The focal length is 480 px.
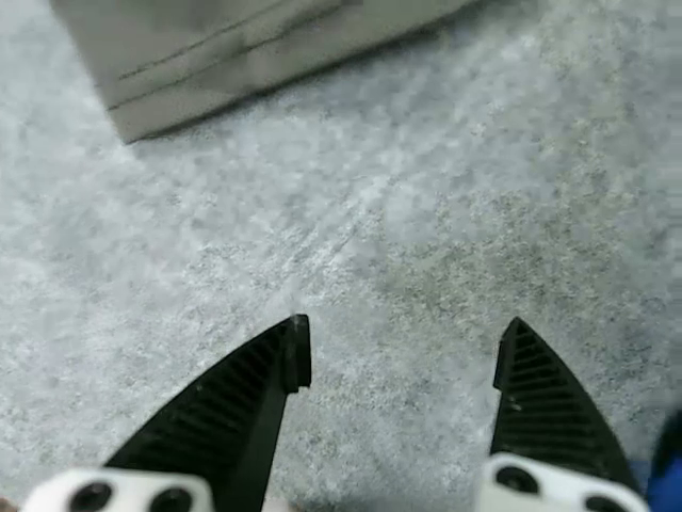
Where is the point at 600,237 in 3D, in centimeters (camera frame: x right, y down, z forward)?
(9.4, -0.4, 16.8)

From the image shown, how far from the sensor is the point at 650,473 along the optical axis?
0.202 meters

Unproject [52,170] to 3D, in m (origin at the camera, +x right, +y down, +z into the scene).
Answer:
(-0.090, -0.026, 0.159)

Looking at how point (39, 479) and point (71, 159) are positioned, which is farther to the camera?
point (39, 479)

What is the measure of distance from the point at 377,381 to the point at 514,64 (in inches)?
4.68

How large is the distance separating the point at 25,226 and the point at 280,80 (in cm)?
10.2

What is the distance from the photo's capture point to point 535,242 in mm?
169

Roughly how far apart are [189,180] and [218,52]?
0.148ft

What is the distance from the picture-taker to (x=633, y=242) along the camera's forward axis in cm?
16.9

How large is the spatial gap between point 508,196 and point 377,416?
96 millimetres

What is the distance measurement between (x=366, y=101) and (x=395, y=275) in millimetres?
60

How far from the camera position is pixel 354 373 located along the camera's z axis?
0.183m

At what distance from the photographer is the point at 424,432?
19.1 cm

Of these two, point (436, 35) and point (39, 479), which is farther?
point (39, 479)

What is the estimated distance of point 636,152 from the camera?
0.159 m

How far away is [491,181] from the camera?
0.530 feet

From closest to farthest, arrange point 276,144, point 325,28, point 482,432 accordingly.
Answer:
point 325,28
point 276,144
point 482,432

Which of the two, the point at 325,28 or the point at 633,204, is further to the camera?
the point at 633,204

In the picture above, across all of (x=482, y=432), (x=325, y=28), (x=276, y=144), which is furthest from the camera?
(x=482, y=432)

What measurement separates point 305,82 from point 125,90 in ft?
0.172

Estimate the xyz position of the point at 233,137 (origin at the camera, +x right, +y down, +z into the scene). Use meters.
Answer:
(-0.030, -0.036, 0.156)

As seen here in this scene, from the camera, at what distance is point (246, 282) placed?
0.567ft

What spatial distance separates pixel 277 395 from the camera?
0.111 meters
